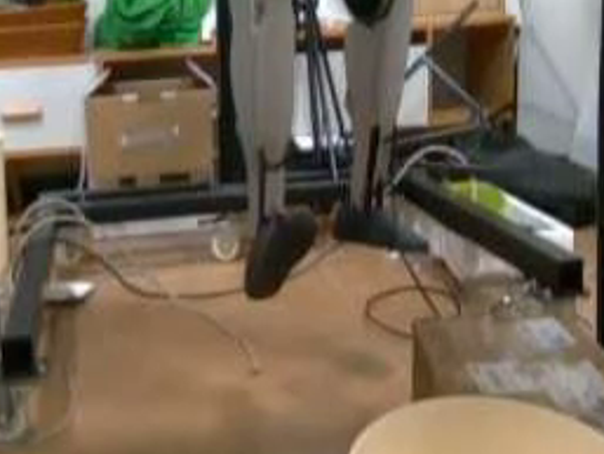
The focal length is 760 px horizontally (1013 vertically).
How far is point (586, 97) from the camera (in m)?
2.105
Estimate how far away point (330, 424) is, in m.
1.244
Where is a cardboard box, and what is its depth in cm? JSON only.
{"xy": [149, 125], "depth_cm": 209.5}
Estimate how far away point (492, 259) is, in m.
1.672
